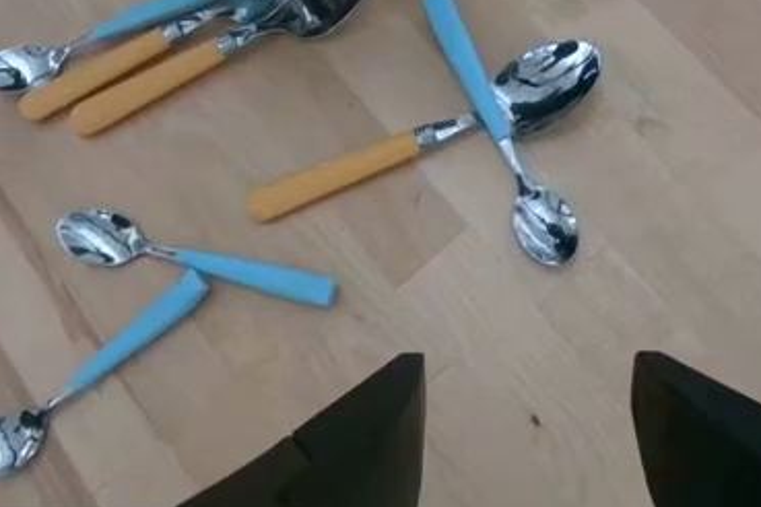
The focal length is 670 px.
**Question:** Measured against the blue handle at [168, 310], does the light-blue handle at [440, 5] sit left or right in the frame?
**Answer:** Right

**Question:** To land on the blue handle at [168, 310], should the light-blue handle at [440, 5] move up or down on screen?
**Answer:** Down

